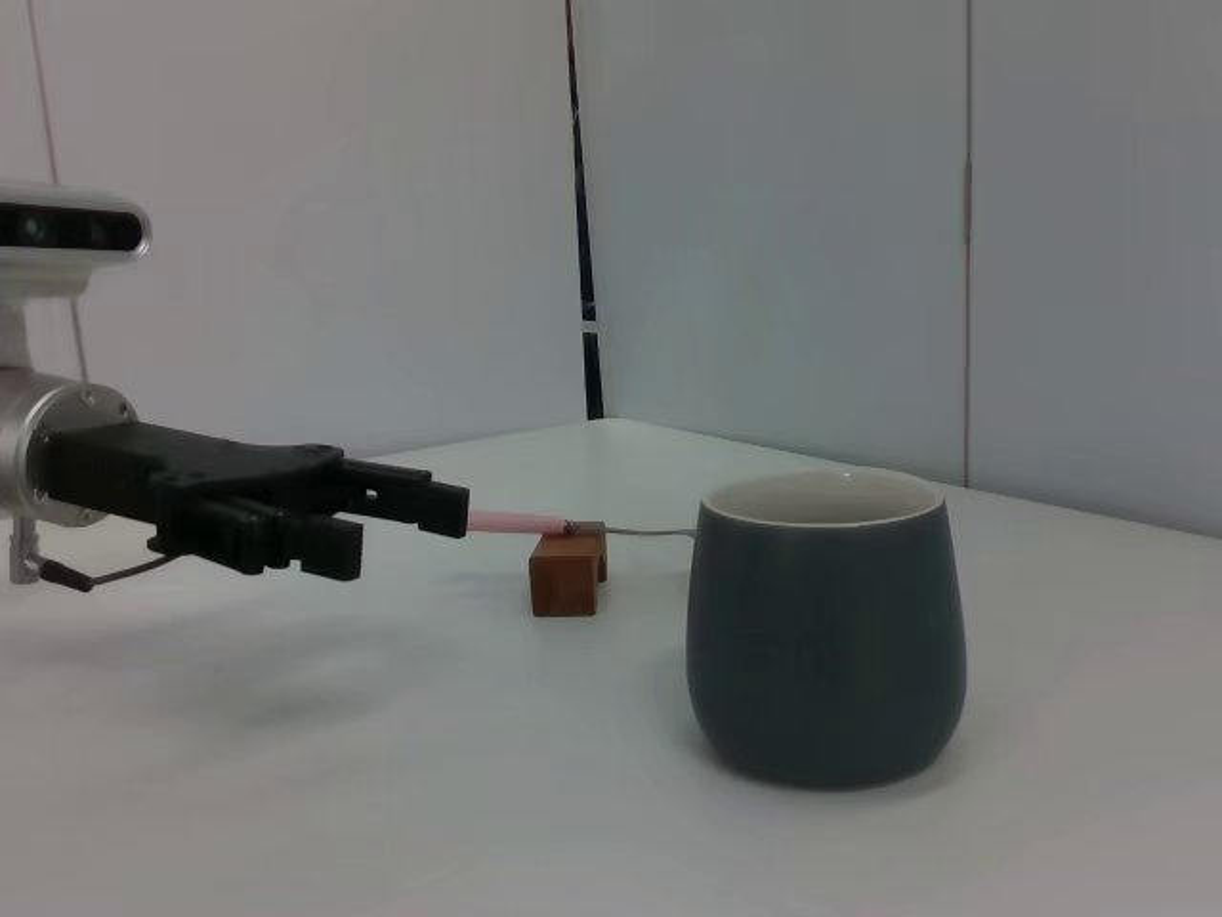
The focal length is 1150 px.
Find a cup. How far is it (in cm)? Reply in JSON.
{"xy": [825, 616], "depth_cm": 36.7}
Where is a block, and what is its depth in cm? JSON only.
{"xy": [566, 562], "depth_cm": 56.6}
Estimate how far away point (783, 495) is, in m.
0.433
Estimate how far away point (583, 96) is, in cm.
104.2
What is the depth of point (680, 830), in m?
0.366
